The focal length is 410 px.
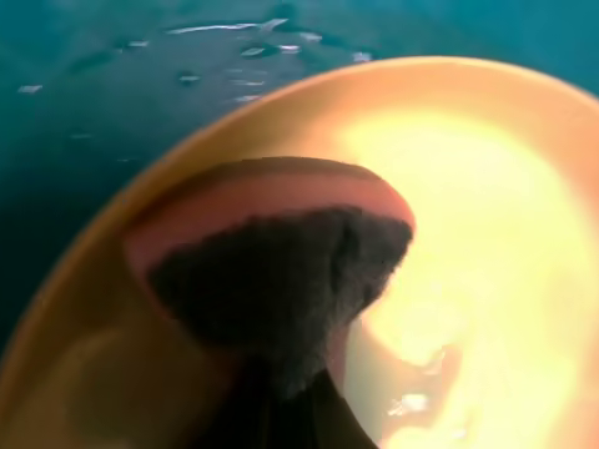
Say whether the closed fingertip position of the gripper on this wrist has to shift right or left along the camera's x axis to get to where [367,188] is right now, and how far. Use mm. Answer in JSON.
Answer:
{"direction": "right", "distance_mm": 20}

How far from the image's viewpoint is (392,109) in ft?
0.299

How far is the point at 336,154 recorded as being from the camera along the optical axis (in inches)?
3.66

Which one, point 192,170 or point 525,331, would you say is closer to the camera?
point 192,170

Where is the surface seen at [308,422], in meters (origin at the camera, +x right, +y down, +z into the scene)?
(0.001, 0.031, 0.062)

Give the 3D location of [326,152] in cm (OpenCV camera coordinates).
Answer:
(0.6, -1.6, 9.2)

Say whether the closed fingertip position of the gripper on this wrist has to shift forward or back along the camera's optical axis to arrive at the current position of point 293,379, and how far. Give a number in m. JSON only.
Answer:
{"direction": "back", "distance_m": 0.019}

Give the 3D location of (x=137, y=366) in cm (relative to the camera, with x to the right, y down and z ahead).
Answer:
(-3.6, 3.2, 8.9)

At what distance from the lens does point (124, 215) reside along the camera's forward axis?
85mm

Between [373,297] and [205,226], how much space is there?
0.044m

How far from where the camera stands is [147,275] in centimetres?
8.5

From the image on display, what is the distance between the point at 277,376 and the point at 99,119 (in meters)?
0.065

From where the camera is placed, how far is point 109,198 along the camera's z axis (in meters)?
0.085

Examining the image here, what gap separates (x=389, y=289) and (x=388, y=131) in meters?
0.039

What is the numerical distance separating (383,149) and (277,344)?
0.050 meters

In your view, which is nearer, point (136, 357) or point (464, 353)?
point (136, 357)

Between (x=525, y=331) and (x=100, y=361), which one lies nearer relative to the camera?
(x=100, y=361)

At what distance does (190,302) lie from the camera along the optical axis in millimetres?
85

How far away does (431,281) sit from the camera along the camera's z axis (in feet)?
0.342

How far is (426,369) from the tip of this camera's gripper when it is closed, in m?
0.041

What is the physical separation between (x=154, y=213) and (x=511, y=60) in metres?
0.098

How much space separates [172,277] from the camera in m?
0.085

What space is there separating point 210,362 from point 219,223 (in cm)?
3.3

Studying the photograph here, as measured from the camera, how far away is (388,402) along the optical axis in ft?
0.352

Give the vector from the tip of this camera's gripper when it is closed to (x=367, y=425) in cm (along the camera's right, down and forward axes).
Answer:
(2.3, 1.9, 1.2)
